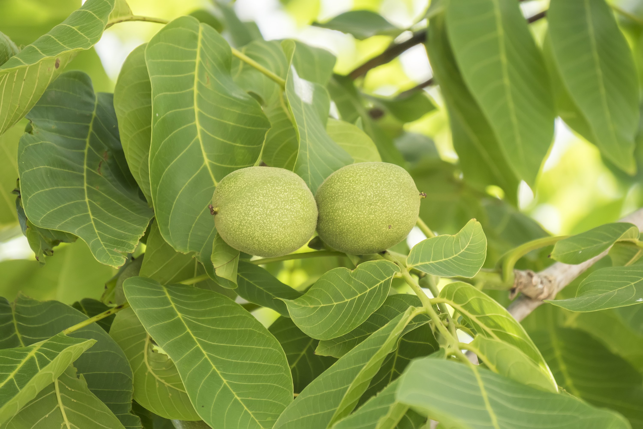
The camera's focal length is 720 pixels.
Operator: Looking at this picture, how long is the dark green leaf at (195,130)?
Robot: 11.8 centimeters.
Operator: Could you tell me whether the dark green leaf at (195,130) would fit into a gap 10 centimeters wide? Answer yes or no.
Robot: Yes.
Operator: distance camera the dark green leaf at (195,130)
Robot: 33.3 centimeters.
Operator: How much jaw opening does the green walnut at (366,207) require?
Robot: 4.1 centimeters.
Operator: need width of the speckled husk at (263,210)
Robot: 4.5 centimeters.
Operator: Looking at the picture, what's the actual width of the green stem at (235,51)?
Robot: 0.3 centimeters.
Operator: distance from camera to the speckled husk at (263,210)?
Robot: 30.2 centimeters.
